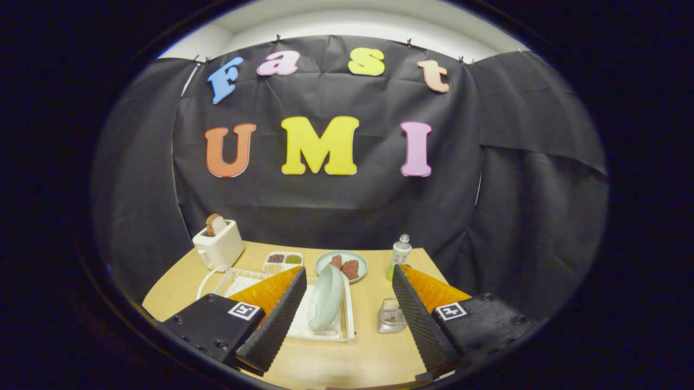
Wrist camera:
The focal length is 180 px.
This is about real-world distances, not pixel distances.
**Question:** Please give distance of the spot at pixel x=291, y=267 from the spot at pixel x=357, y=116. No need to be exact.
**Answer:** 77 cm

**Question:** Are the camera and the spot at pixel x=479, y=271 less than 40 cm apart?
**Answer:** No

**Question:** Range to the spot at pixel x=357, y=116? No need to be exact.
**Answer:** Somewhere near 70 cm.

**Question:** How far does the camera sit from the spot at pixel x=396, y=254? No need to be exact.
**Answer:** Somewhere near 52 cm.

